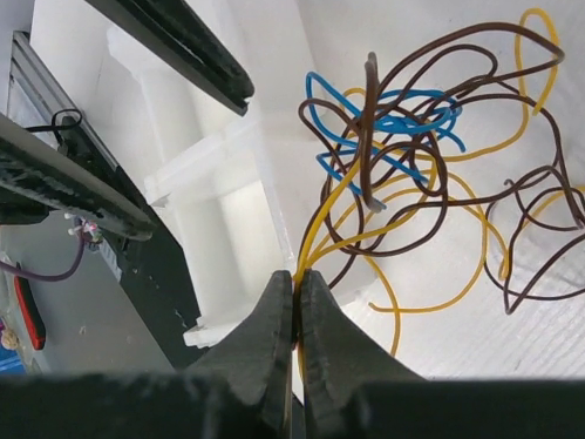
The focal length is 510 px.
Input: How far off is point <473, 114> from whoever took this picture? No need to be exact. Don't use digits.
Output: Twenty-eight centimetres.
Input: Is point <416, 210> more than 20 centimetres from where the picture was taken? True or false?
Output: True.
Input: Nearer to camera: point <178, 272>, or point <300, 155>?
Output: Point <300, 155>.
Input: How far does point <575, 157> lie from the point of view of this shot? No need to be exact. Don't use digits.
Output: Twenty-five centimetres.
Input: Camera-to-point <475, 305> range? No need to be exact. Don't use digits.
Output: Thirty centimetres.
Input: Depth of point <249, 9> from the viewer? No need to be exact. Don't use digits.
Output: Thirty-one centimetres.
